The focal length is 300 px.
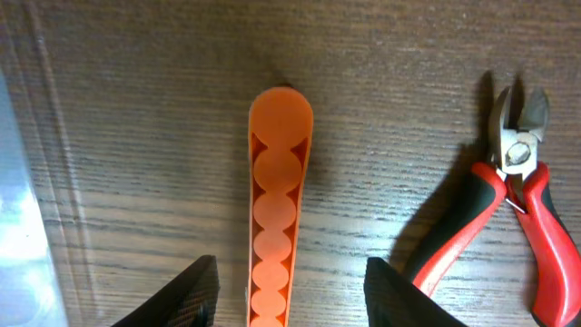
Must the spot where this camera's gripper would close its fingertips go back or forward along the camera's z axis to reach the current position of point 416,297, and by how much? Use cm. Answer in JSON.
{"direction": "back", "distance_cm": 2.9}

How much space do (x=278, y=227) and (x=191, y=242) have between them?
0.152ft

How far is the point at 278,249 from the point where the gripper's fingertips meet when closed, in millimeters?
12

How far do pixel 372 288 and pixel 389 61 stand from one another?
75 millimetres

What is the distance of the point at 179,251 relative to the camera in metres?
0.127

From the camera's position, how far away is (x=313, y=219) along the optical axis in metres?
0.121

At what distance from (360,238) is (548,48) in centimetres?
9.5

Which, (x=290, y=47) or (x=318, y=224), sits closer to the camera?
(x=290, y=47)

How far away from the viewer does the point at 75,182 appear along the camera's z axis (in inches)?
4.65

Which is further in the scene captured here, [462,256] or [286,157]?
[462,256]

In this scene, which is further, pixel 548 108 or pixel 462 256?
pixel 462 256

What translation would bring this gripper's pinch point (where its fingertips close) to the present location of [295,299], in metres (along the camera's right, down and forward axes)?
(0.004, 0.028, 0.039)

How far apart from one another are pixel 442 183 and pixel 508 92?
0.127ft

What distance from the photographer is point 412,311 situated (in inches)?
2.39

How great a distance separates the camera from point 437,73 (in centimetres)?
10.3

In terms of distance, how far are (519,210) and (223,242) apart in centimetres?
11.7

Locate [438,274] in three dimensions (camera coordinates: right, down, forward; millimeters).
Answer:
(59, 44, 114)

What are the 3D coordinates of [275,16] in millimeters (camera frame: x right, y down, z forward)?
(-4, -49, 98)

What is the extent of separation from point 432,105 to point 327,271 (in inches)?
3.15

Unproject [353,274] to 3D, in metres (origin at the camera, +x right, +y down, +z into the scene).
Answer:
(0.029, 0.049, 0.129)

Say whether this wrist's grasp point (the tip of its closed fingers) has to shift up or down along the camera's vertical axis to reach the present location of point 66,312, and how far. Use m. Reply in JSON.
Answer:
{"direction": "down", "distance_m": 0.036}

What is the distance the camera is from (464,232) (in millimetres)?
108

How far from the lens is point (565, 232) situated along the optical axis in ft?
0.356

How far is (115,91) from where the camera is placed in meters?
0.107

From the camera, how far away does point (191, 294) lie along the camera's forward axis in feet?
0.233
